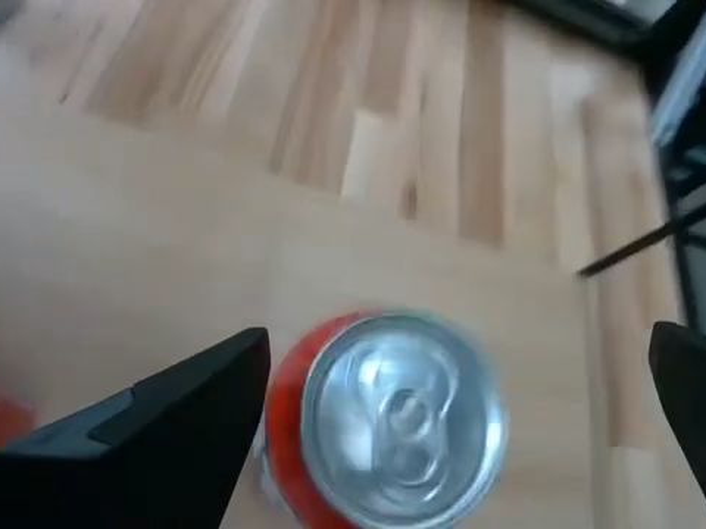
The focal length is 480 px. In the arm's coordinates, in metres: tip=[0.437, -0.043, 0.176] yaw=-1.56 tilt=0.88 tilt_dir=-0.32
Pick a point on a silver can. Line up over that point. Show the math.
Silver can: at (381, 487)
Going straight down, the gripper lands at: (414, 375)
Error right in the image ≈ -0.008 m
Error up in the image ≈ -0.028 m
Image right, in the arm's axes = (cos(yaw), sin(yaw)) = (cos(-1.56), sin(-1.56)) = (0.011, -1.000)
Image up, in the arm's axes = (-sin(yaw), cos(yaw)) = (1.000, 0.011)
Move = error right * image right + error up * image up = -0.008 * (0.011, -1.000) + (-0.028) * (1.000, 0.011) = (-0.028, 0.008) m
New position = tip + move = (0.437, -0.043) + (-0.028, 0.008) = (0.409, -0.035) m
Length of the move = sqrt((-0.028)^2 + 0.008^2) = 0.029 m
Already lined up (within 0.02 m)? 0.029 >= 0.02, so no
